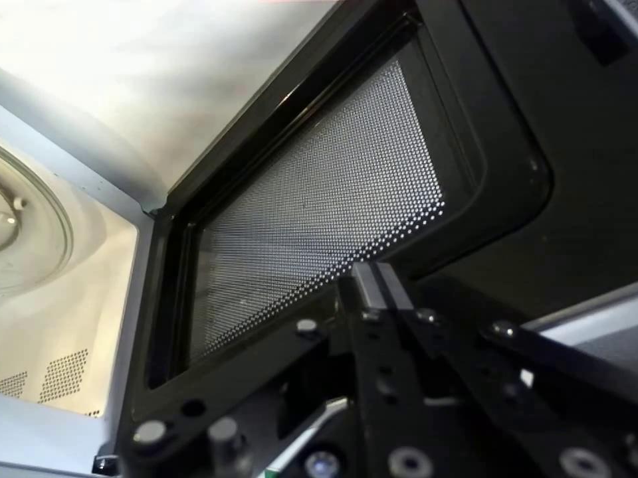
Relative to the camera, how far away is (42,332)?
440 mm

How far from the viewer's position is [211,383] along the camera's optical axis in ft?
0.321

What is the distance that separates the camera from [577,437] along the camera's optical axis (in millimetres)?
79

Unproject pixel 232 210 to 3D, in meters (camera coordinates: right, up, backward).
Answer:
(-0.073, 0.024, -0.378)

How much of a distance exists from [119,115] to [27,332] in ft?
0.852

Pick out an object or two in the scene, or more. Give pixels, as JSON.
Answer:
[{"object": "perforated window", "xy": [323, 203]}]

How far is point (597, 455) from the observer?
7.5 cm

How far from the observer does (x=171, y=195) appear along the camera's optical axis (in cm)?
42.7

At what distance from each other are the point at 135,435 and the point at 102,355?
309mm

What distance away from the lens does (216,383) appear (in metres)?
0.098

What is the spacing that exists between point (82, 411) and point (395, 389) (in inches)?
12.88

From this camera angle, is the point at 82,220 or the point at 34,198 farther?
the point at 82,220

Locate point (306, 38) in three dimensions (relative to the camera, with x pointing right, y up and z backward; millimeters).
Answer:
(-10, 145, -329)

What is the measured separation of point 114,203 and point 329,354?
34.4 centimetres

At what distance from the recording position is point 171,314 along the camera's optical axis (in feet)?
1.193

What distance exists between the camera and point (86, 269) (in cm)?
43.3

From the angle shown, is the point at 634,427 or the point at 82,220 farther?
the point at 82,220
